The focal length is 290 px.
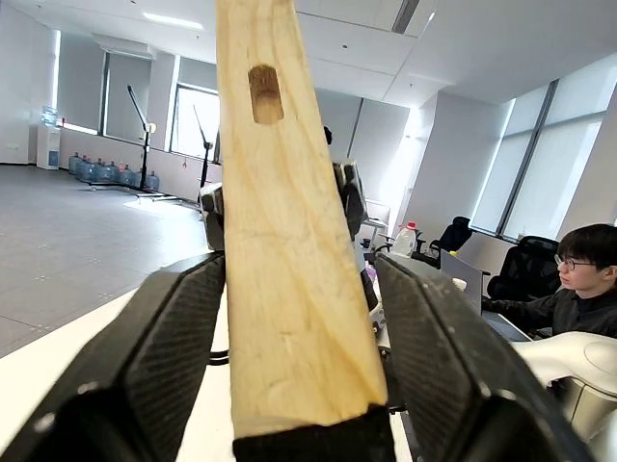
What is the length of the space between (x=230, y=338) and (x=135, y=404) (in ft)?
0.09

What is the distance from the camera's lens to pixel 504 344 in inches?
2.26

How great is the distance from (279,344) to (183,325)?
0.03m

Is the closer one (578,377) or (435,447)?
(435,447)

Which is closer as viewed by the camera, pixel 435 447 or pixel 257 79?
pixel 435 447

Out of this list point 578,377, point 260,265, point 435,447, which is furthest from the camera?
point 578,377

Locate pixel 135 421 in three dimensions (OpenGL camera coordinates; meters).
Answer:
(-0.038, -0.039, -0.065)

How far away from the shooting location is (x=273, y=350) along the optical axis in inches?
3.21

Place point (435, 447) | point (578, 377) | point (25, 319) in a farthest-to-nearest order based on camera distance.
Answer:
point (25, 319)
point (578, 377)
point (435, 447)

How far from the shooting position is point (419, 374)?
0.07 m

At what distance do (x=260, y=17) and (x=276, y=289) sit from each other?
10.6 cm

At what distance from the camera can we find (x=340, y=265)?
91mm

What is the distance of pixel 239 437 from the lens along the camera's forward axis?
76 mm

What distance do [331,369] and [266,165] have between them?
0.231 ft

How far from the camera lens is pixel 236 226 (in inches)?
3.81

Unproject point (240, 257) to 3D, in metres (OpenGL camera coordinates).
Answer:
(-0.021, -0.004, -0.093)

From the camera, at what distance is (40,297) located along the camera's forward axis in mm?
1636

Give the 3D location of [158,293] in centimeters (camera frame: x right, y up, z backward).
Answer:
(-3.5, -1.1, -6.8)

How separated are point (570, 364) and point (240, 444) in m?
0.33

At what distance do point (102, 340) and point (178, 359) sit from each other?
0.02 metres

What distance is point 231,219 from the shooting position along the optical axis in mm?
99

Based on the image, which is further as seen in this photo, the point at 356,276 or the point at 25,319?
the point at 25,319

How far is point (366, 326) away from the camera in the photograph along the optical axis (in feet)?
0.28
